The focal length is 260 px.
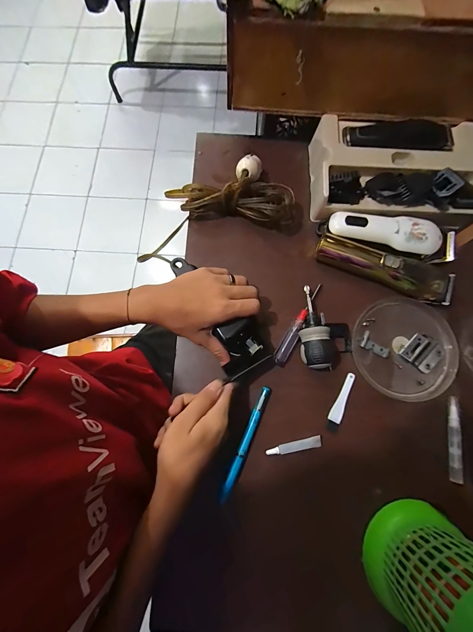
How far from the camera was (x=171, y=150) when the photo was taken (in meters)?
1.49

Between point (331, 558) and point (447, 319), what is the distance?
330mm

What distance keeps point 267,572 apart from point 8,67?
277.3cm

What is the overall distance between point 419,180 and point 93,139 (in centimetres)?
175.2

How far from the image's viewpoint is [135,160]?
1.47 m

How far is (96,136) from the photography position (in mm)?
1512

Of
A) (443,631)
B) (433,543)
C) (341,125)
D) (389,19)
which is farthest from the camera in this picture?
(341,125)

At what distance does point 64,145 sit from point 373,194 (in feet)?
5.93

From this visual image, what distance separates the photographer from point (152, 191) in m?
1.40

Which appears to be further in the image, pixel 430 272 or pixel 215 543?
pixel 430 272

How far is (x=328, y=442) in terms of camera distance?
32.4 cm

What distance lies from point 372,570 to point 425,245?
38.6 centimetres

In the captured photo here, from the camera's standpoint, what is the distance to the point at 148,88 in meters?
1.57

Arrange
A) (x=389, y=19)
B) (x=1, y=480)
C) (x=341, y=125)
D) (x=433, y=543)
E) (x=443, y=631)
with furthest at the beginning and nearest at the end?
(x=341, y=125), (x=389, y=19), (x=433, y=543), (x=443, y=631), (x=1, y=480)

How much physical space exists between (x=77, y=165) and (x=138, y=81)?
624 mm

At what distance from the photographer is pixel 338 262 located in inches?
14.42

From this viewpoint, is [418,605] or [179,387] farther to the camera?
[179,387]

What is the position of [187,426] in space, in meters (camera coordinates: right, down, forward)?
(-0.050, 0.113, 0.267)

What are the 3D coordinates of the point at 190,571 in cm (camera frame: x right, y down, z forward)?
(-5.3, 29.1, 30.0)

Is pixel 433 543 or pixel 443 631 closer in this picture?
pixel 443 631

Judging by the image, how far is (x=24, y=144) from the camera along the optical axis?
59.16 inches

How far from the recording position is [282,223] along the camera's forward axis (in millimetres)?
399

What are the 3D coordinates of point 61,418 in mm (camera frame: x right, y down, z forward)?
(-137, 80, 205)
